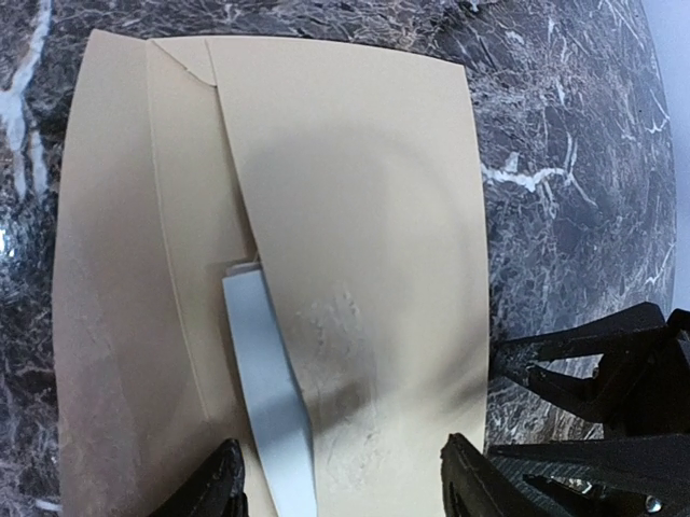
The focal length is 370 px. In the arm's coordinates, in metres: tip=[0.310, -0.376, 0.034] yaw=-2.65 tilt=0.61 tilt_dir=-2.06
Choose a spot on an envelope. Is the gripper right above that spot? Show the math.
Envelope: pixel (154, 225)
Going straight down, the gripper lands at: (320, 433)
Offset right in the picture: about -0.042 m
Offset up in the picture: about 0.064 m
Picture right, in the arm's axes = (cos(yaw), sin(yaw)) = (cos(-2.65), sin(-2.65)) = (-0.882, -0.472)
Picture up, in the arm's axes = (-sin(yaw), cos(yaw)) = (0.472, -0.882)
Move = offset right * picture right + offset up * picture up = -0.042 * (-0.882, -0.472) + 0.064 * (0.472, -0.882) = (0.067, -0.037) m
Target = tip + move = (0.310, -0.376) + (0.067, -0.037) = (0.377, -0.413) m
Length of the move = sqrt(0.067^2 + (-0.037)^2) = 0.077 m
Lined up (within 0.02 m)? 0.077 >= 0.02, so no
